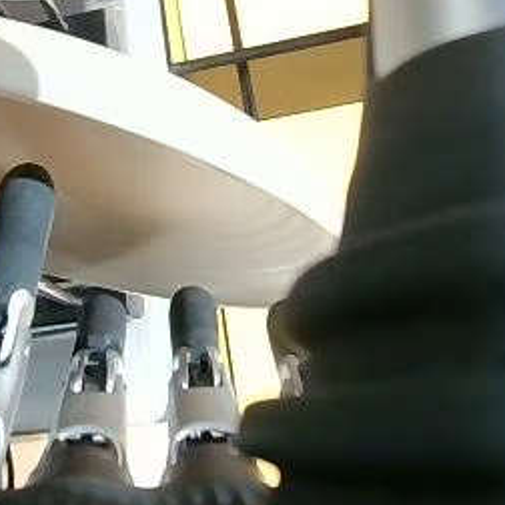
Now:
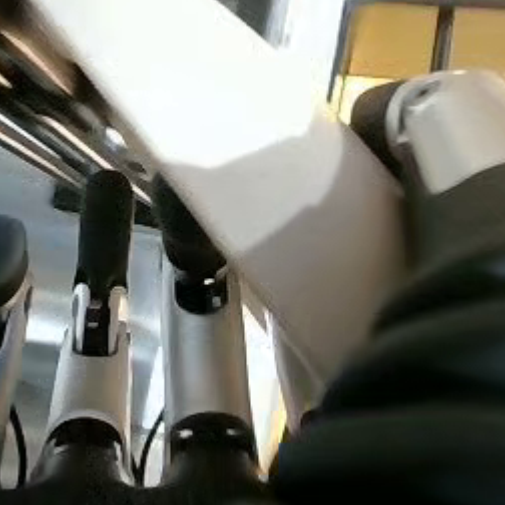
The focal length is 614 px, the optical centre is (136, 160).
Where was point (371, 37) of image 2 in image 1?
hidden
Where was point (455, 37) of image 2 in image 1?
[255, 79]
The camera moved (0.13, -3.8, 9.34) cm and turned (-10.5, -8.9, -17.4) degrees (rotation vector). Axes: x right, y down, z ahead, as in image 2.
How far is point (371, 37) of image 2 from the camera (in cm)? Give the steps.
Same point in image 1: hidden, so can't triangulate
Estimated depth ≈ 45.1 cm
